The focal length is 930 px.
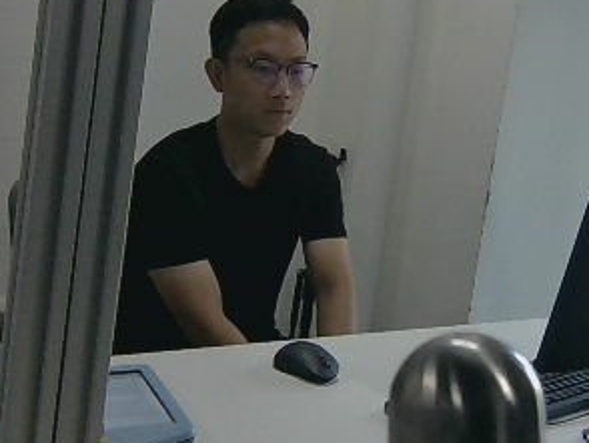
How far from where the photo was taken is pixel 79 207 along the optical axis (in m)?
0.591

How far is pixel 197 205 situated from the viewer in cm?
176.4

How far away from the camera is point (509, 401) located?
0.431 feet

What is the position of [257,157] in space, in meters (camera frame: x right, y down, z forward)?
(-0.071, -0.126, 1.834)

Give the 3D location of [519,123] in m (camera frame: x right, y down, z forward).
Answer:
(0.616, -0.267, 2.497)

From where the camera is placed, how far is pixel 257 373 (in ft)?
4.605

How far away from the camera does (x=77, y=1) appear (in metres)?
0.565

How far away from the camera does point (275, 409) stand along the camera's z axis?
1279 millimetres

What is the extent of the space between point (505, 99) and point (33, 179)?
2020mm

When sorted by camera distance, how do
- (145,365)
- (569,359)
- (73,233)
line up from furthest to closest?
(145,365) → (569,359) → (73,233)

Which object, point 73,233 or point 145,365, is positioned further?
point 145,365

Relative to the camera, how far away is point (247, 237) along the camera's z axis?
71.81 inches

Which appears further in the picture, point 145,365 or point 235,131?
point 235,131

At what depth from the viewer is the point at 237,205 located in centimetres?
181.9

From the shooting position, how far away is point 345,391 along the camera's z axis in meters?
1.367

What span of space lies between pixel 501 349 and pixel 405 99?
2675mm

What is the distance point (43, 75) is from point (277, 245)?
1298 millimetres

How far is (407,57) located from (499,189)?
1.701 ft

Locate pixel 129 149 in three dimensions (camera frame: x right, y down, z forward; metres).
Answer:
(-0.103, -0.046, 0.598)

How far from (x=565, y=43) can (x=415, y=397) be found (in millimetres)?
2560

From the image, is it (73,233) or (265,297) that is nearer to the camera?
(73,233)

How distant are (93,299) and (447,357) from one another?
1.632 feet

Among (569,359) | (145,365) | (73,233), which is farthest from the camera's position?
(145,365)
